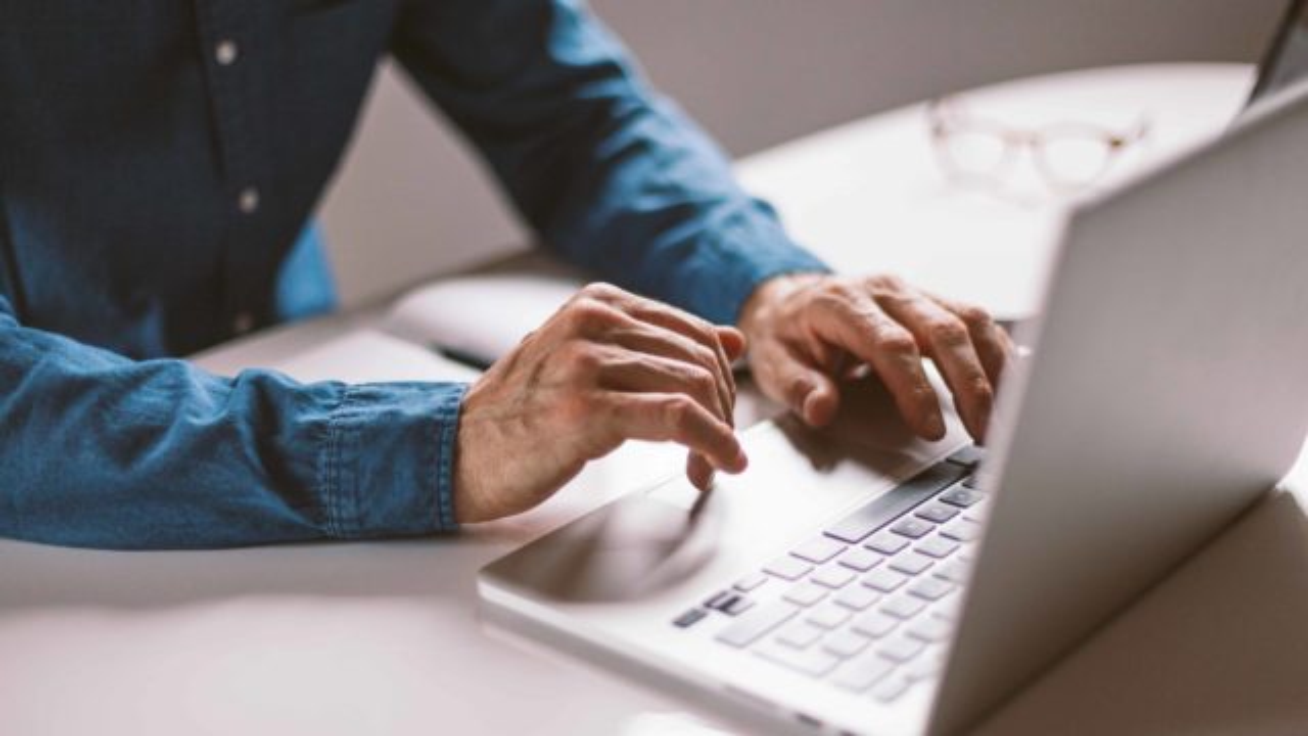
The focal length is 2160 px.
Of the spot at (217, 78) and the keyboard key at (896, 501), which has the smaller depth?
The nearer one is the keyboard key at (896, 501).
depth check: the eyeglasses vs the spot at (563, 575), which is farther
The eyeglasses is the farther one.
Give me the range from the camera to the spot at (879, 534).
965 millimetres.
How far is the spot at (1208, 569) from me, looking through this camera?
Estimated at 976 millimetres.
